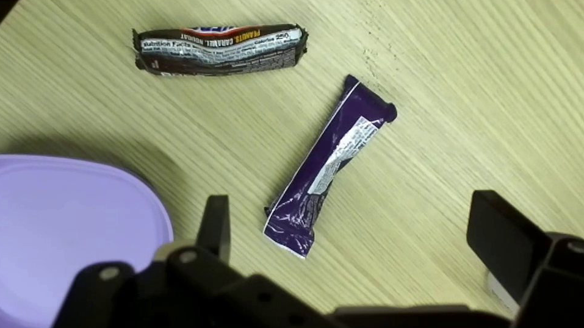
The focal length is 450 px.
Input: Tell me how far into the scene the spot at pixel x=37, y=175 sits, measured from the camera.
Output: 13.8 in.
Input: I want to know how far the spot at pixel x=456, y=133 is from the camera.
Output: 14.5 in.
Input: How distant is the spot at pixel x=523, y=28 from the spot at pixel x=294, y=116?
Output: 7.3 in.
